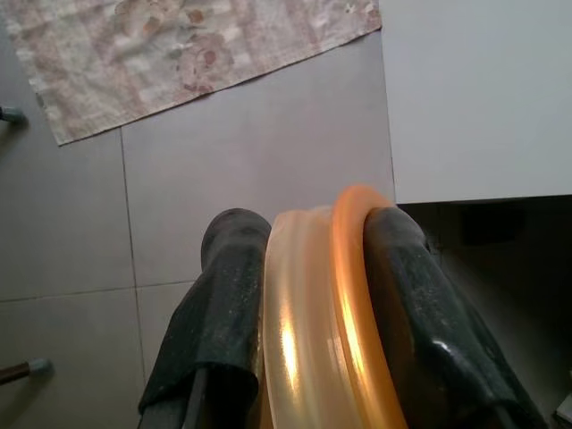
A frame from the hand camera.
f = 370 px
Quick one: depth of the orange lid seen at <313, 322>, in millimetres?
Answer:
Somewhere near 65 millimetres.
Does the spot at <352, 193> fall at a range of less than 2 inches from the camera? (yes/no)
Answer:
no
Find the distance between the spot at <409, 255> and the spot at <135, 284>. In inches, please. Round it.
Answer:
Looks like 26 inches.
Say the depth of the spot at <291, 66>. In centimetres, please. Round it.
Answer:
That's 67 centimetres.
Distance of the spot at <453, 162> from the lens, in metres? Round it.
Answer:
Somewhere near 0.51 metres.
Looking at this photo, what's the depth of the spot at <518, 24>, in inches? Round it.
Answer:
The depth is 15 inches.
